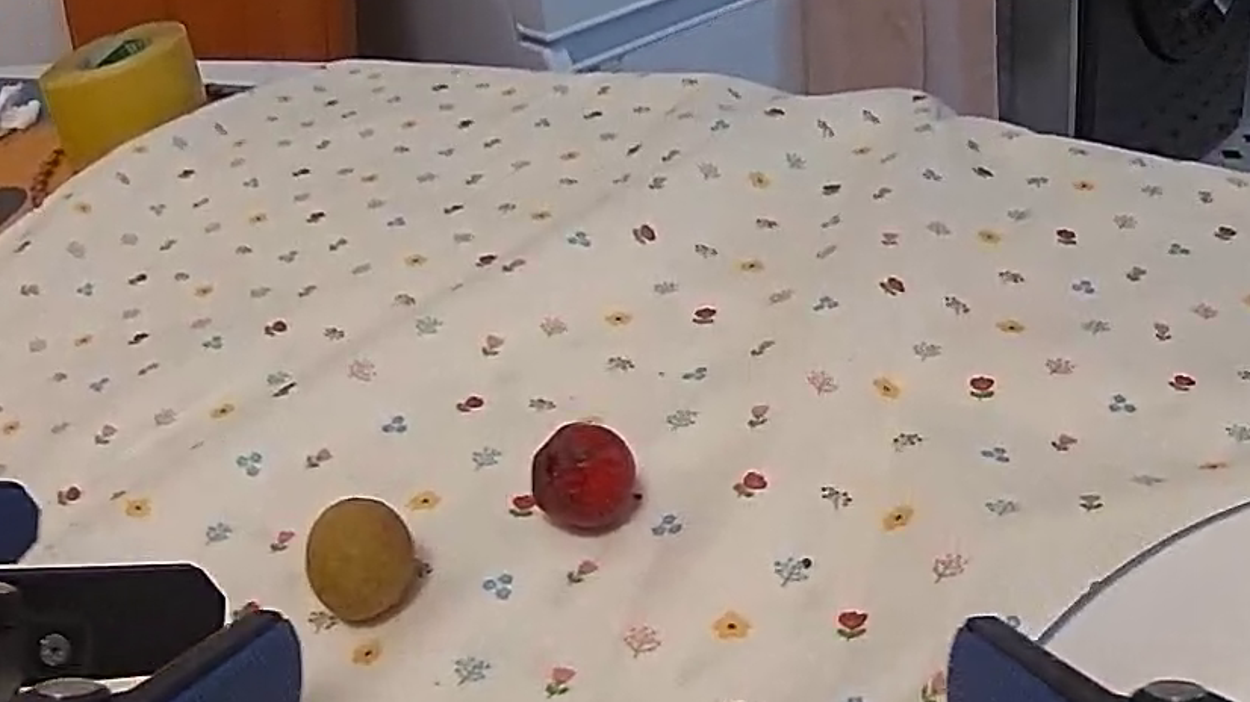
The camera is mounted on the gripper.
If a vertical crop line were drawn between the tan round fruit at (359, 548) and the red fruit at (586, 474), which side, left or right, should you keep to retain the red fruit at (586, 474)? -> right
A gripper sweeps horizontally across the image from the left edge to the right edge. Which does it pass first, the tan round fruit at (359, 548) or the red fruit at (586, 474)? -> the tan round fruit
